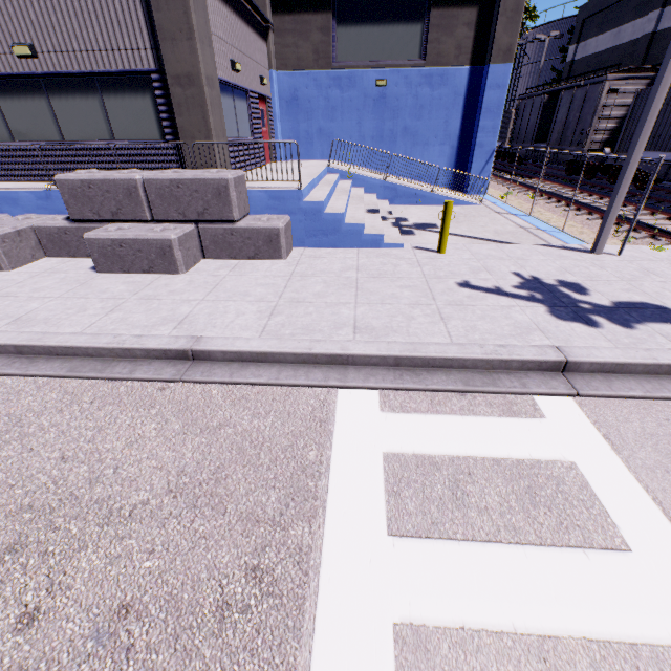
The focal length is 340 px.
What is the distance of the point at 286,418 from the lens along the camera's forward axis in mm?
3850

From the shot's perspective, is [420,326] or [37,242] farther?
[37,242]

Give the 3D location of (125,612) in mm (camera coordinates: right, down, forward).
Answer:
(-1440, 1900, 2299)

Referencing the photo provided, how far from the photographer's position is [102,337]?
4.90 m

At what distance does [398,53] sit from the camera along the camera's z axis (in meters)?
14.4

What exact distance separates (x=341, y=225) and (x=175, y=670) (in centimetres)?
799

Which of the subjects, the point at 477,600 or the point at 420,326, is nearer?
the point at 477,600

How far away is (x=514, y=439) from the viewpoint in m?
3.55

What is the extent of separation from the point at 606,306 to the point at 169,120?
10899 mm

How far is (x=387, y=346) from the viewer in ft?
15.1

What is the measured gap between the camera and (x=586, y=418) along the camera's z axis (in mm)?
3793

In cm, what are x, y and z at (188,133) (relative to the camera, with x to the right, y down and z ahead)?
(-390, -534, 888)

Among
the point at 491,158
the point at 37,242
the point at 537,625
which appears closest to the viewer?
the point at 537,625

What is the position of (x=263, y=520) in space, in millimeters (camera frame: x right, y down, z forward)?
(-607, 1564, 2836)

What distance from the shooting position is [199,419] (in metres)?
3.85

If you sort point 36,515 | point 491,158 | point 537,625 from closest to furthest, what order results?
point 537,625, point 36,515, point 491,158

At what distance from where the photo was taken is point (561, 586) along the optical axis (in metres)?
2.40

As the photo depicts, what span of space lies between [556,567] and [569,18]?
48.5m

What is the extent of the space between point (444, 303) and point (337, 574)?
4.44m

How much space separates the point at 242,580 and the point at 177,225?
23.1ft

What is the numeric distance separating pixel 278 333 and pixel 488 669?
3993 millimetres

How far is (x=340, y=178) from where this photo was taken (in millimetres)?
13742

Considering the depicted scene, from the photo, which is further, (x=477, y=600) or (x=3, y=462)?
(x=3, y=462)
